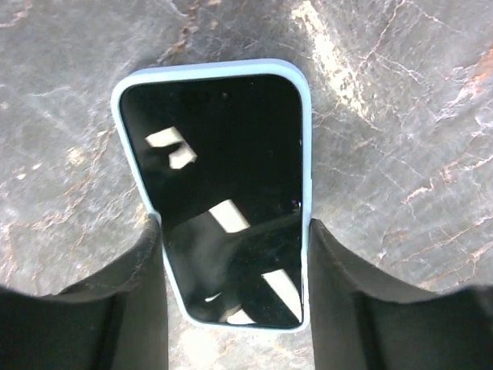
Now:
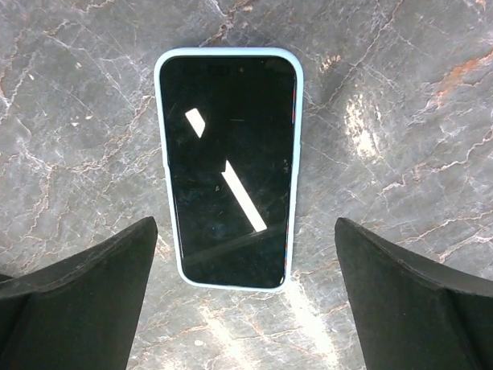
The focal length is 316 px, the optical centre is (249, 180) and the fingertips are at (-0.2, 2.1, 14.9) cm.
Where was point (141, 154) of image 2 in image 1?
[112, 199]
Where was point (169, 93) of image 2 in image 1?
[136, 129]
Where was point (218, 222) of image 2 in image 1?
[219, 267]
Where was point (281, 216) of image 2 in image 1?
[293, 260]
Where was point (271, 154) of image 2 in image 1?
[276, 194]
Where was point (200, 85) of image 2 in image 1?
[174, 117]
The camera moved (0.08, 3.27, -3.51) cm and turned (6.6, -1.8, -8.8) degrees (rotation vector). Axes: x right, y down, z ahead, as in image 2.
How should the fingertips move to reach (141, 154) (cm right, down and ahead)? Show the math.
In image 1: (112, 199)
Lens distortion: small
With the camera's turn undone = (112, 199) rotated by (-6.6, 1.8, 8.8) degrees = (118, 215)
Parallax in y = 215 - 154 = 61 px
Pixels from centre = 215 - 180 = 35 px
Depth = (focal length · move down - pixels from centre · move ahead) / parallax = (316 · 3.27 - 35 · (-3.51)) / 61 = (1033.32 - (-122.85)) / 61 = 1156.17 / 61 = 19.0 cm
Right of the camera = (x - centre x) · depth / focal length = (141 - 249) · 19.0 / 316 = -6.5 cm
Down from the camera = (y - centre y) · depth / focal length = (154 - 180) · 19.0 / 316 = -1.6 cm
From the fingertips = (right, down, depth) - fingertips = (-6.5, -1.6, 19.0) - (-0.2, 2.1, 14.9) = (-6.3, -3.7, 4.1) cm
Would closing now pinch that exact spot? no
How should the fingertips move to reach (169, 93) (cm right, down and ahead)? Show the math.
In image 1: (136, 129)
Lens distortion: small
With the camera's turn undone = (136, 129) rotated by (-6.6, 1.8, 8.8) degrees = (155, 151)
Parallax in y = 151 - 93 = 58 px
Pixels from centre = 151 - 180 = -29 px
Depth = (focal length · move down - pixels from centre · move ahead) / parallax = (316 · 3.27 - (-29) · (-3.51)) / 58 = (1033.32 - 101.79) / 58 = 931.53 / 58 = 16.1 cm
Right of the camera = (x - centre x) · depth / focal length = (169 - 249) · 16.1 / 316 = -4.1 cm
Down from the camera = (y - centre y) · depth / focal length = (93 - 180) · 16.1 / 316 = -4.4 cm
From the fingertips = (right, down, depth) - fingertips = (-4.1, -4.4, 16.1) - (-0.2, 2.1, 14.9) = (-3.9, -6.5, 1.2) cm
Would closing now pinch that exact spot? no
